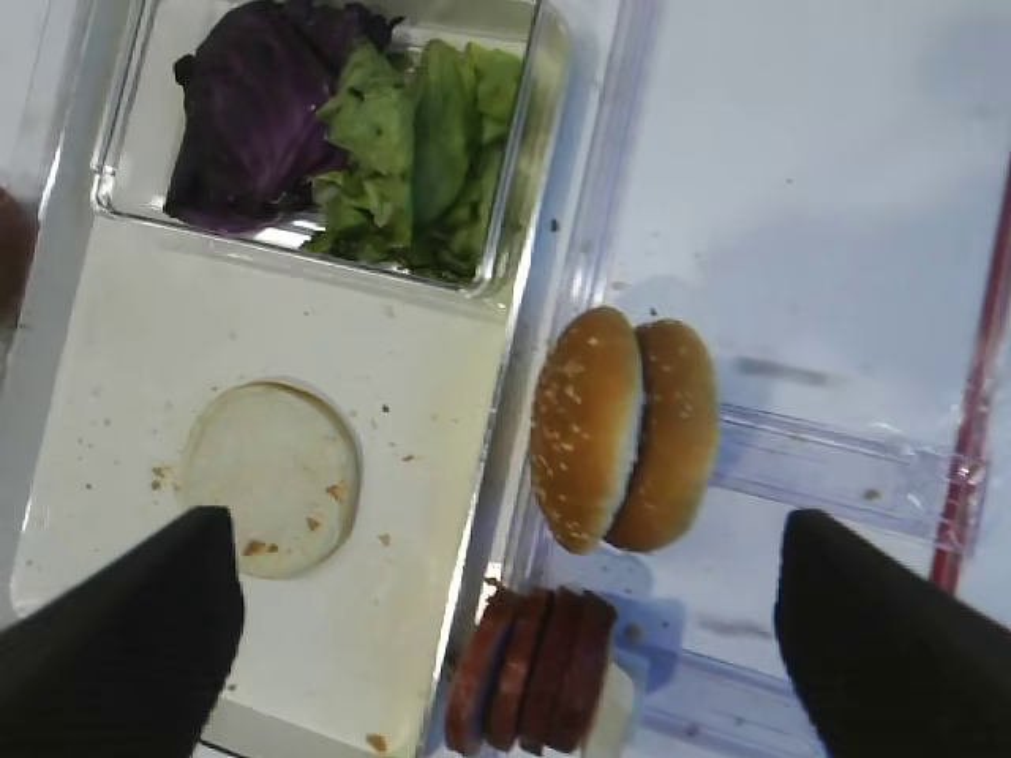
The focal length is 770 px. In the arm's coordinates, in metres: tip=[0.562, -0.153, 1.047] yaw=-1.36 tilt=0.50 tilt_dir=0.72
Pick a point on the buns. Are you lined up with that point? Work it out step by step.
Buns: pixel (620, 430)
Where the gripper would land: (615, 477)
Offset right in the image ≈ 0.001 m
Offset up in the image ≈ 0.015 m
Image right, in the arm's axes = (cos(yaw), sin(yaw)) = (cos(-1.36), sin(-1.36)) = (0.209, -0.978)
Image up, in the arm's axes = (-sin(yaw), cos(yaw)) = (0.978, 0.209)
Move = offset right × image right + offset up × image up = 0.001 × (0.209, -0.978) + 0.015 × (0.978, 0.209) = (0.015, 0.002) m
Goal = tip + move = (0.562, -0.153) + (0.015, 0.002) = (0.577, -0.151) m
Distance to move = √(0.015² + 0.002²) = 0.015 m
Lined up (within 0.02 m)? 0.015 < 0.02, so yes
